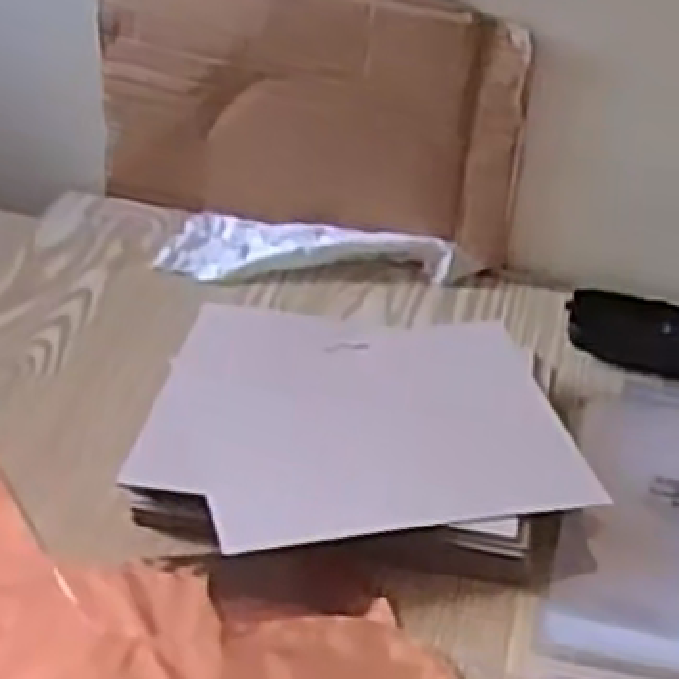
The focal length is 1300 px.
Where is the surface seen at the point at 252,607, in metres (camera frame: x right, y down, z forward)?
(-0.040, 0.125, 0.613)

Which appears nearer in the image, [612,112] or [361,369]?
[361,369]

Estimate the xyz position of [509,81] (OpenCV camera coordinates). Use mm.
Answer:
(108, -164, 826)

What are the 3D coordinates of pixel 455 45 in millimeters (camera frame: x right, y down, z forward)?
(73, -185, 820)

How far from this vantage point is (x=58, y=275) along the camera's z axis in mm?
857

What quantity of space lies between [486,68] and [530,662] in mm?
400

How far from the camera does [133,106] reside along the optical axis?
91.5cm

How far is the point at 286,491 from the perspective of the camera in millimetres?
639

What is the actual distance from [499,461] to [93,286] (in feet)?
1.020

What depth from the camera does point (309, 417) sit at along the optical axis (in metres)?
0.689

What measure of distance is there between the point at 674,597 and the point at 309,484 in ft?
0.610

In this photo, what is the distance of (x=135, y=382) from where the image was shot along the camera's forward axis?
74.2cm

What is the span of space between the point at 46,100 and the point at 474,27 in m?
0.858

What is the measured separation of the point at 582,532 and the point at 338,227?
32.0 cm

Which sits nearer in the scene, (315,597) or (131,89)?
(315,597)

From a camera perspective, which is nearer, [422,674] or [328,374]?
[422,674]

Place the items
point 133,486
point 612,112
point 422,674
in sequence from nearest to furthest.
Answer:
point 422,674 < point 133,486 < point 612,112

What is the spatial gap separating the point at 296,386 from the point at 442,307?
0.165 meters

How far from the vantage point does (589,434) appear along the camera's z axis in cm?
72.3

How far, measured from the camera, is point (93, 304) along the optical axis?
826mm

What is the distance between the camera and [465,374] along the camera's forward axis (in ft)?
2.392

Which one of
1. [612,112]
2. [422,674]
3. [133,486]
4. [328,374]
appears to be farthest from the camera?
[612,112]

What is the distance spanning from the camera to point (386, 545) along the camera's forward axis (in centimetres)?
62.9
